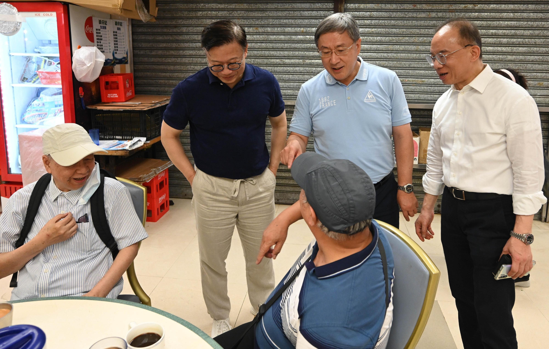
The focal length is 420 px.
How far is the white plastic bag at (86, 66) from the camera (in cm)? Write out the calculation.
Edge pixels: (88, 46), (88, 82)
Real size ~ 32.7 cm
Apparent size = 82 - 46 = 36 px
Distance = focal length * real size / apparent size = 420 * 32.7 / 36 = 381.5 cm
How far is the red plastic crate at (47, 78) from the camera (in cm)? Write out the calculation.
Edge pixels: (36, 72), (60, 73)
Real size ~ 22.9 cm
Apparent size = sqrt((60 - 36)**2 + (73 - 72)**2) = 24 px
Distance = focal length * real size / apparent size = 420 * 22.9 / 24 = 400.8 cm
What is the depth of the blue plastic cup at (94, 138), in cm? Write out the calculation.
Edge pixels: (97, 128), (97, 145)
Real size ~ 15.6 cm
Apparent size = 145 - 128 = 17 px
Distance = focal length * real size / apparent size = 420 * 15.6 / 17 = 385.4 cm
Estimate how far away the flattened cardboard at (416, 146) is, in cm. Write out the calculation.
Edge pixels: (416, 133), (417, 164)
Real size ~ 32.5 cm
Apparent size = sqrt((417 - 416)**2 + (164 - 133)**2) = 31 px
Distance = focal length * real size / apparent size = 420 * 32.5 / 31 = 440.3 cm
